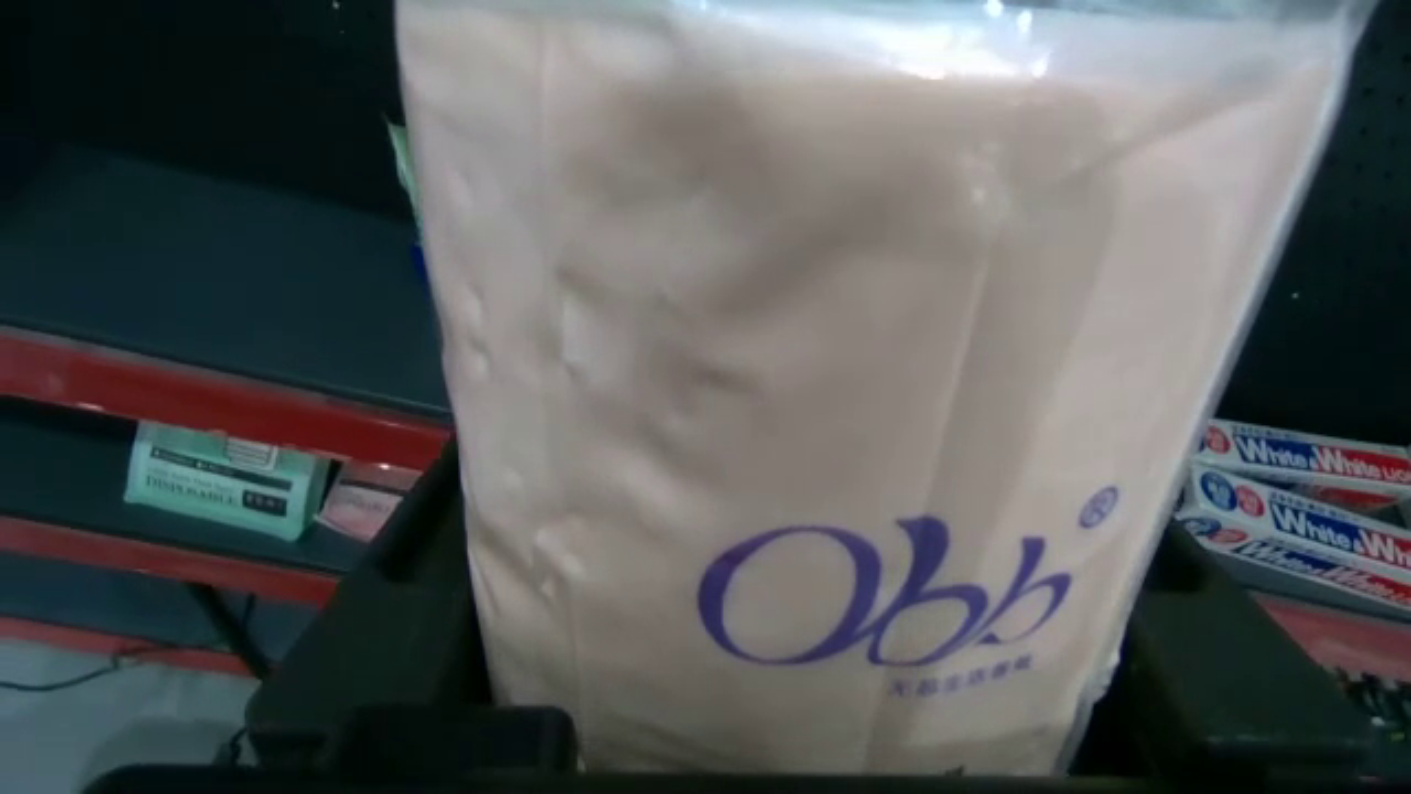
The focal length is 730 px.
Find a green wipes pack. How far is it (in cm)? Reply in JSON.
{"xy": [217, 477], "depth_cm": 72.6}
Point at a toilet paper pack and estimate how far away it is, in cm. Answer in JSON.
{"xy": [854, 241], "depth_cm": 5.2}
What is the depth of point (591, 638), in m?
0.07
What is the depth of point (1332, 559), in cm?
46.6
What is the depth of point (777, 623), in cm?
6.7
